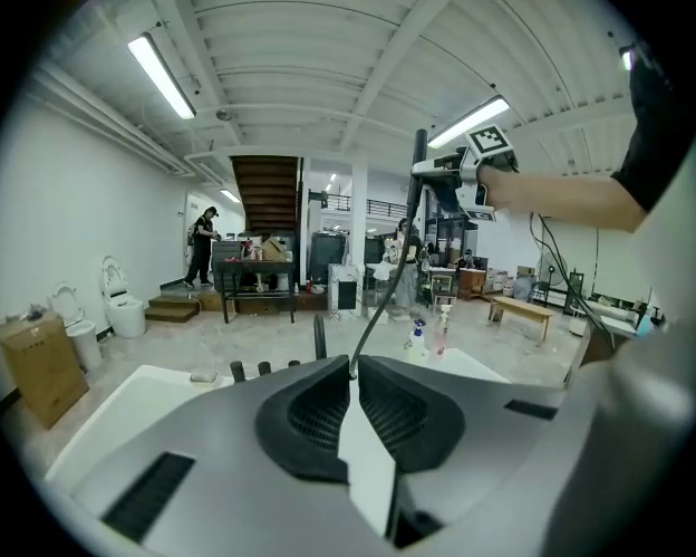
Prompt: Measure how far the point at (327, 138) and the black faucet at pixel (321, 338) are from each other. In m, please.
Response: 3.06

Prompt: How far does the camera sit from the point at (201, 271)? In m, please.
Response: 2.72

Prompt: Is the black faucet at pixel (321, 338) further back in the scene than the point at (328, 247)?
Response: No.

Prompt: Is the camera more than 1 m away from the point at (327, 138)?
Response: Yes.

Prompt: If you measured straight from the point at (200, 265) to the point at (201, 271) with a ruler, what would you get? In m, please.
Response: 0.14

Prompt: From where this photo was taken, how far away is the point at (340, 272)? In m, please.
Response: 2.31

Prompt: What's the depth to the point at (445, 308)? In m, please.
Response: 0.64

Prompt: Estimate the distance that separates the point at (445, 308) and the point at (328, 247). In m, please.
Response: 2.46

